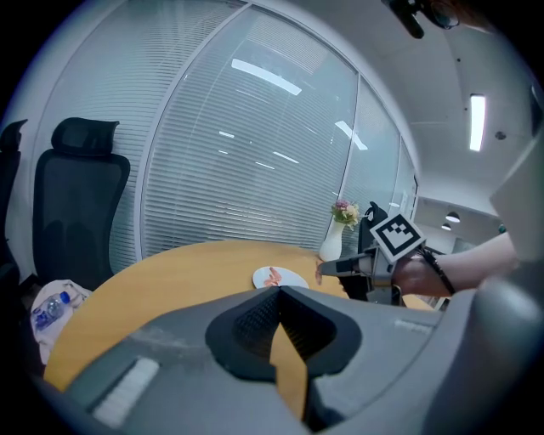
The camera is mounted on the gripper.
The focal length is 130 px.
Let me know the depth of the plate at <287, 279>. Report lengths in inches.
about 13.6 inches
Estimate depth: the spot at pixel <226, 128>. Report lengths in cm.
about 47.9 centimetres
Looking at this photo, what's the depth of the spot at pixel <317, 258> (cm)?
about 58.9 centimetres
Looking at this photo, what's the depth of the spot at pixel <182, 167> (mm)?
about 450 millimetres
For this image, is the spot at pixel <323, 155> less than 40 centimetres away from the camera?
no
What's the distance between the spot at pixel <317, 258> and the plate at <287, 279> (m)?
about 0.299 metres
